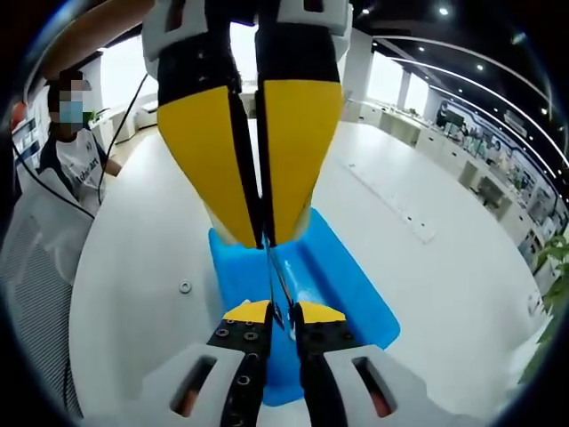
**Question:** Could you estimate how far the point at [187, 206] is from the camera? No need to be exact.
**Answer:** 276 mm

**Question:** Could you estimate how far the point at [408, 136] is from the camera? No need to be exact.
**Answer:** 2394 mm

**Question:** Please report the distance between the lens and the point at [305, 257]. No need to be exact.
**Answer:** 224 mm

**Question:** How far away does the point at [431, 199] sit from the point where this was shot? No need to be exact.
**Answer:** 384 mm

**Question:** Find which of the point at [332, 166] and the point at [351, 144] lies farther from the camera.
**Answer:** the point at [351, 144]

